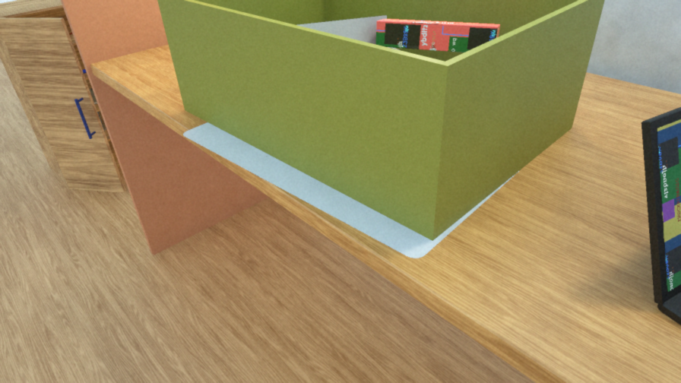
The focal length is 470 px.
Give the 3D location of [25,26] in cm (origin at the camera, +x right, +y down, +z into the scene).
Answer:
(-103.3, -54.2, 154.4)

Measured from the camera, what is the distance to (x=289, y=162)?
73.9cm

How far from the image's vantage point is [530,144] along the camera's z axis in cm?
69.1

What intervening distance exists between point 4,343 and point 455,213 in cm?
133.1

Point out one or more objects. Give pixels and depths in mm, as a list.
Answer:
- box (434, 35): 751 mm

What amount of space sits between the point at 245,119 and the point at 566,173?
19.87 inches

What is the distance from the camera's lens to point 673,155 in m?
0.443

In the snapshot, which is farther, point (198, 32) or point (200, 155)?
point (200, 155)

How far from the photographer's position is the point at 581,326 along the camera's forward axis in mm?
463

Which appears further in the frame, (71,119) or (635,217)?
(71,119)

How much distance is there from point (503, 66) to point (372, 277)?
0.989 m

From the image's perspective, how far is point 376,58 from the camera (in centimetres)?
51.5

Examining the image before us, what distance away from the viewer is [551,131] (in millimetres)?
737

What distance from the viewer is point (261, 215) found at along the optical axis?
5.655 ft

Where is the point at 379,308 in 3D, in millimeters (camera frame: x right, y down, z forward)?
(111, 332, 1332)

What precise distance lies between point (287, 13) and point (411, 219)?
2.078 feet

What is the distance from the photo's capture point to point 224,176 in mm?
1635

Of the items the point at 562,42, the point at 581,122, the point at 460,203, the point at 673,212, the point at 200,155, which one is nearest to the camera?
the point at 673,212
